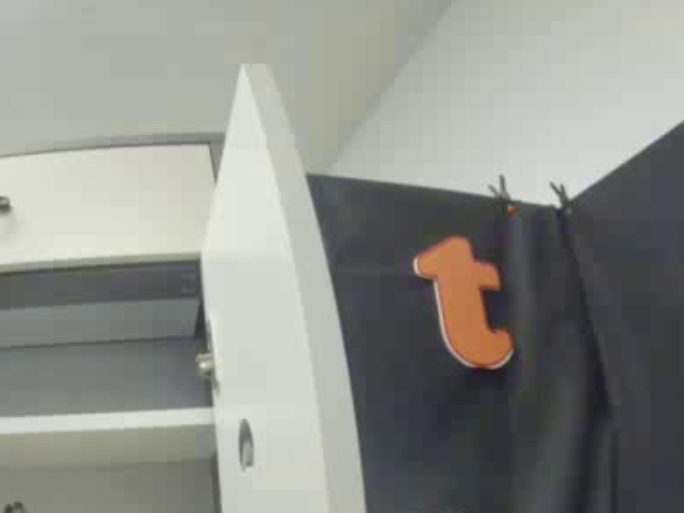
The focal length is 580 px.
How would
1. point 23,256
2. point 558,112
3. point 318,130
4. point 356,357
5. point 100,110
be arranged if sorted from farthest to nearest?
point 318,130
point 100,110
point 558,112
point 356,357
point 23,256

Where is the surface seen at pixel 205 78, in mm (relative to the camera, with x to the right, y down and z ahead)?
(-400, -692, 1815)

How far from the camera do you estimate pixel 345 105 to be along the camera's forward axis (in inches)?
83.00

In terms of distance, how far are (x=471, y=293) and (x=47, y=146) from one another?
0.759m

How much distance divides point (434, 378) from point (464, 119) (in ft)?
3.402

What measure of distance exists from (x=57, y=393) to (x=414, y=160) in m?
1.492

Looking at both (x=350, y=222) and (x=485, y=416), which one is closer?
(x=485, y=416)

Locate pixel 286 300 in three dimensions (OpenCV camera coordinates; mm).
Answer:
(-25, 23, 261)

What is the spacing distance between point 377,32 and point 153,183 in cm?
149.2

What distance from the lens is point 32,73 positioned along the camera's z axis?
1.553 metres

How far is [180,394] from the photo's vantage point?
69.9 cm

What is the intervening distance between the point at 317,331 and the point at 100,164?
41.9 centimetres

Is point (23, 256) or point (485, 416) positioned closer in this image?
point (23, 256)

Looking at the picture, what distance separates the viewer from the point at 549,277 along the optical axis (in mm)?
1143

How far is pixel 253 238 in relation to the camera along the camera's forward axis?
31.5 cm

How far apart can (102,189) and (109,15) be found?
4.097 feet

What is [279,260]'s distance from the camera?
0.274 meters

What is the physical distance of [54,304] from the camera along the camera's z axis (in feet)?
1.765

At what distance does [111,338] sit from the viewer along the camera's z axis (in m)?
0.675

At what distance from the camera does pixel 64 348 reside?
0.678 metres

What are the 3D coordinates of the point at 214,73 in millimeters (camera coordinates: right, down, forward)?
(-366, -705, 1799)

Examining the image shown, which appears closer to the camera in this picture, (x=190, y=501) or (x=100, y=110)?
(x=190, y=501)

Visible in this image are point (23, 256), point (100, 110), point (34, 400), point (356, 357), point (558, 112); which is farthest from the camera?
point (100, 110)
